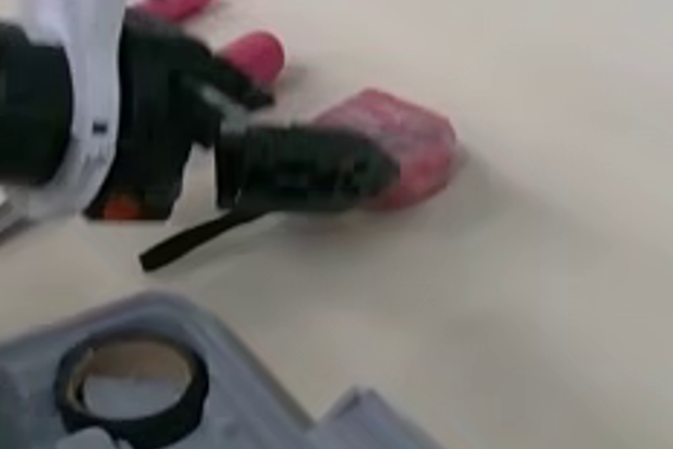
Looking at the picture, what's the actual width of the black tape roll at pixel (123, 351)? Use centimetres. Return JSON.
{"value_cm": 4.6}

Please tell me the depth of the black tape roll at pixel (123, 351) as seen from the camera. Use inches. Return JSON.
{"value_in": 13.8}

